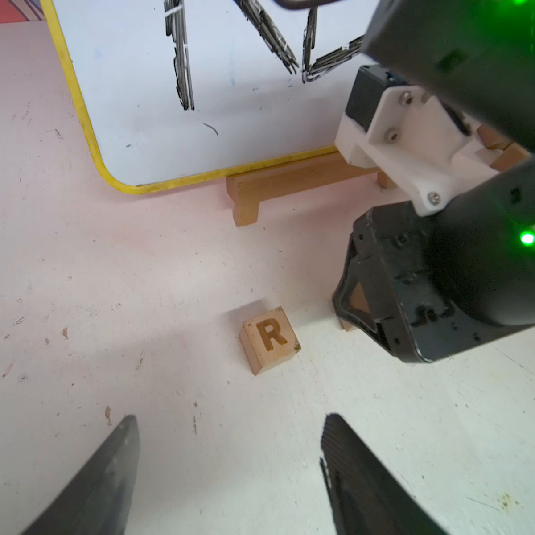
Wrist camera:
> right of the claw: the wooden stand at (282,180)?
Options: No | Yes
Yes
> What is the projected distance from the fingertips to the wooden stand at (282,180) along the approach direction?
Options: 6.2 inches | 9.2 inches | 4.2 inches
6.2 inches
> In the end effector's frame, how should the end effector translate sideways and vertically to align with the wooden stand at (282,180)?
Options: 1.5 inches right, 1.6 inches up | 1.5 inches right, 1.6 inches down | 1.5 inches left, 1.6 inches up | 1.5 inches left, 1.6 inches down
1.5 inches right, 1.6 inches up
